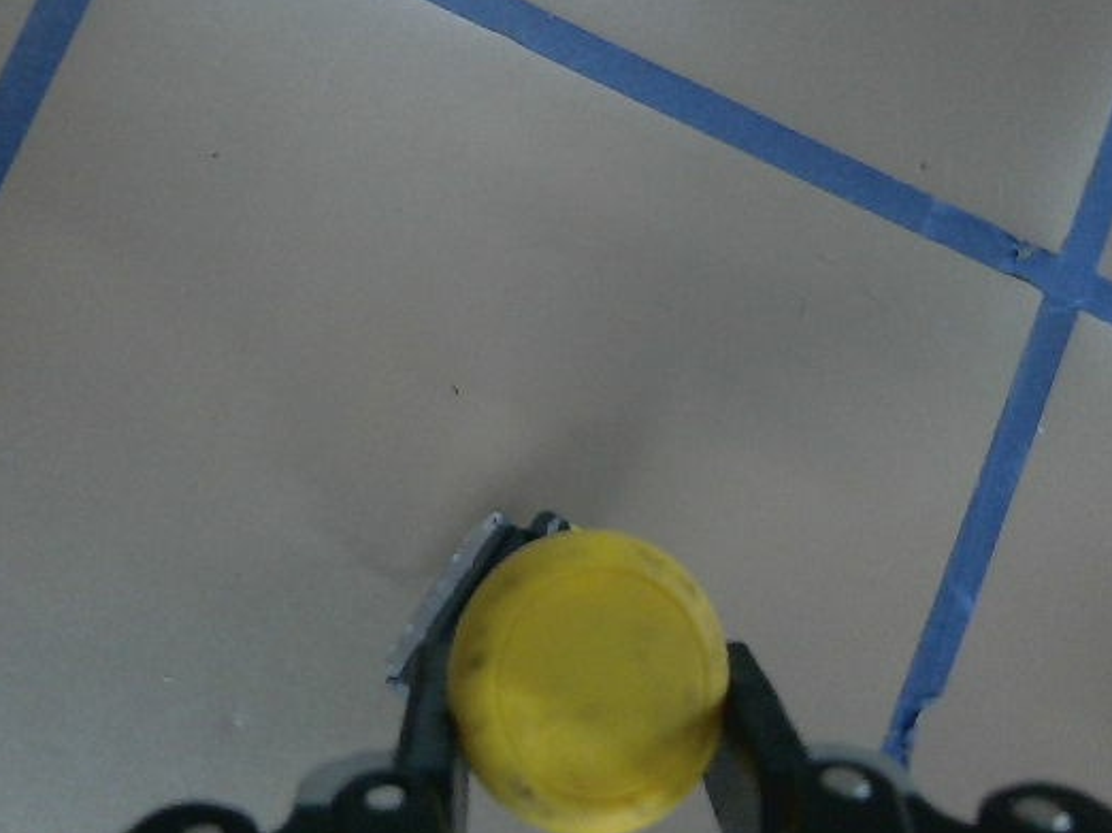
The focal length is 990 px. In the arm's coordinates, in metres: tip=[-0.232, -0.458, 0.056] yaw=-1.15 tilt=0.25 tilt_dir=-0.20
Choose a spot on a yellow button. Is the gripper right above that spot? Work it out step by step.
Yellow button: pixel (586, 670)
Spot straight below the gripper: (582, 708)
Offset right in the image ≈ -0.004 m
Offset up in the image ≈ 0.011 m
Image right, in the arm's axes = (cos(yaw), sin(yaw)) = (cos(-1.15), sin(-1.15)) = (0.408, -0.913)
Image up, in the arm's axes = (-sin(yaw), cos(yaw)) = (0.913, 0.408)
Move = offset right · image right + offset up · image up = -0.004 · (0.408, -0.913) + 0.011 · (0.913, 0.408) = (0.008, 0.008) m
Goal = tip + move = (-0.232, -0.458) + (0.008, 0.008) = (-0.224, -0.450) m
Distance to move = √(0.008² + 0.008²) = 0.011 m
Lined up (within 0.02 m)? 0.011 < 0.02, so yes
